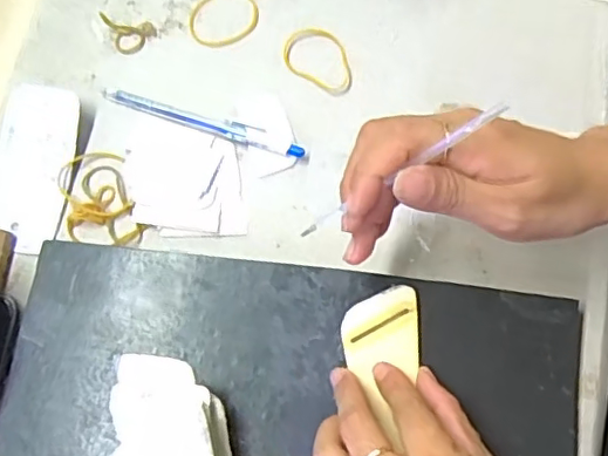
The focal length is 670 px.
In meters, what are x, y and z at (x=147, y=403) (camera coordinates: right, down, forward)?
(-0.080, 0.090, 0.343)

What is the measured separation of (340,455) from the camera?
1.017 feet

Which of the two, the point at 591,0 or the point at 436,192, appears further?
the point at 591,0

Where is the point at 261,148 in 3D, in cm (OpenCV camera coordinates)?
(-2.6, -4.9, 41.5)

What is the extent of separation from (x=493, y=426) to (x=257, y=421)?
12.6 cm

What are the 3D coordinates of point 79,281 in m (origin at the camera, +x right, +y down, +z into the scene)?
(-0.128, 0.031, 0.382)

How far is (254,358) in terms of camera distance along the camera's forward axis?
36.7 cm

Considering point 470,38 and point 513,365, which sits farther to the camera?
point 470,38

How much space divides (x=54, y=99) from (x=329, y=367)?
238mm

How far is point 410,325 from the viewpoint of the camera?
0.360m

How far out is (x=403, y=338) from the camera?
0.359 meters

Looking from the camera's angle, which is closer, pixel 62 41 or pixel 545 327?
pixel 545 327

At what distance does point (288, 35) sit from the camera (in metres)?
0.439

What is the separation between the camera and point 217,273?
0.378 metres

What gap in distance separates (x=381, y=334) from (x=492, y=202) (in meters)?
0.106

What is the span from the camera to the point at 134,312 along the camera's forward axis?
37.5cm

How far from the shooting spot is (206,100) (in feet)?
1.394

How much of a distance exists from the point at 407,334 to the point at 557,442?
94 mm

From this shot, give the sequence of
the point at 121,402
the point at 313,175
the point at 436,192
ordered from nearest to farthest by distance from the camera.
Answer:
the point at 436,192 < the point at 121,402 < the point at 313,175

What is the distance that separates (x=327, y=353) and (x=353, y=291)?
0.037 meters

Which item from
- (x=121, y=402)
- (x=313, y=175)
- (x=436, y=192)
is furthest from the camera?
(x=313, y=175)

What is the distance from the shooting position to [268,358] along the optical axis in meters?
0.367

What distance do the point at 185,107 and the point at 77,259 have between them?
11.6cm
